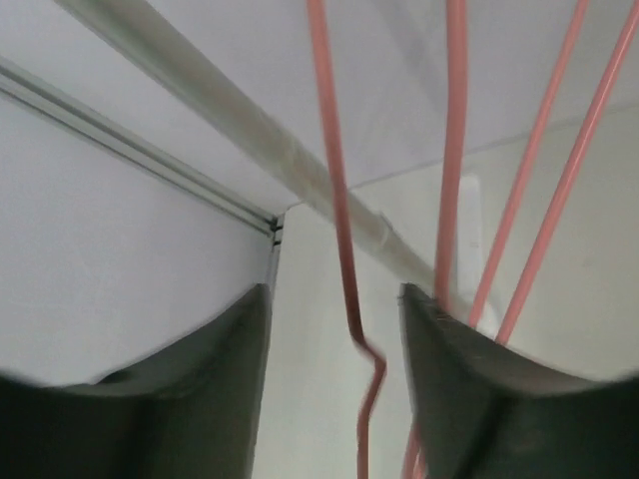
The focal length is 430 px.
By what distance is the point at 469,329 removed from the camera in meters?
0.097

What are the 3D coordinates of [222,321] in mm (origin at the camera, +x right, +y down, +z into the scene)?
(-24, 20, 107)

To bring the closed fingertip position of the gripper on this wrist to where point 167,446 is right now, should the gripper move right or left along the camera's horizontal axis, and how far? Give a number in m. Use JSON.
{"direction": "left", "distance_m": 0.027}

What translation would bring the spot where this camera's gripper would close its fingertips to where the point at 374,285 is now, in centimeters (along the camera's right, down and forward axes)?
(7.1, 4.5, 43.4)

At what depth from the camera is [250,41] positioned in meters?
0.436

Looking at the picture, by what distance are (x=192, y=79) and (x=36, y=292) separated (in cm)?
45.3

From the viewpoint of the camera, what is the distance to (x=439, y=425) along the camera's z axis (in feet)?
0.282

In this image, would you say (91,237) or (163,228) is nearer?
(91,237)

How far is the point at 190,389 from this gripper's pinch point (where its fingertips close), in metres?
0.086

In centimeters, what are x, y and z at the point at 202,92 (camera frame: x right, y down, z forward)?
(-4.7, -5.9, 17.4)

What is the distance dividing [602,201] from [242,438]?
1.552 feet

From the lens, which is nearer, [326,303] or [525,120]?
[525,120]

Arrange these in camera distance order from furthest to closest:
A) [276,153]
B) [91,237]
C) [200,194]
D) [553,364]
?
[200,194] > [91,237] > [553,364] > [276,153]

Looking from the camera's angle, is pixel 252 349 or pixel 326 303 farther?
pixel 326 303

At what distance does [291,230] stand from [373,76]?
339 mm

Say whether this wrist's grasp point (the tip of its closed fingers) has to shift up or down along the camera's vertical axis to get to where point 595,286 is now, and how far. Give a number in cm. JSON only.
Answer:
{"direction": "down", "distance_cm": 2.9}

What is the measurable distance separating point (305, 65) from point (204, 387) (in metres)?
0.439

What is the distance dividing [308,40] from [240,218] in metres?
0.384

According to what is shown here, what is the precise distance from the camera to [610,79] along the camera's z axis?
0.427 m

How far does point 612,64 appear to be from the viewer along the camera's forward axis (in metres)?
0.412

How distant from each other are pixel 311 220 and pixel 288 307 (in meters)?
0.149

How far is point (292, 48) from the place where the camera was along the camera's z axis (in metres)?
0.439

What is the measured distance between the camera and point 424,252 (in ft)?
1.815

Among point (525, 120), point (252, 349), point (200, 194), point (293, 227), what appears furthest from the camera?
point (293, 227)

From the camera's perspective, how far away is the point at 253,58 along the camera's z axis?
45.6 centimetres

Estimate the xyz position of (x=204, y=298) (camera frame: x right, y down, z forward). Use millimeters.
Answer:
(-181, 94, 685)

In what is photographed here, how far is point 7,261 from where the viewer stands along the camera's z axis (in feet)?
1.607
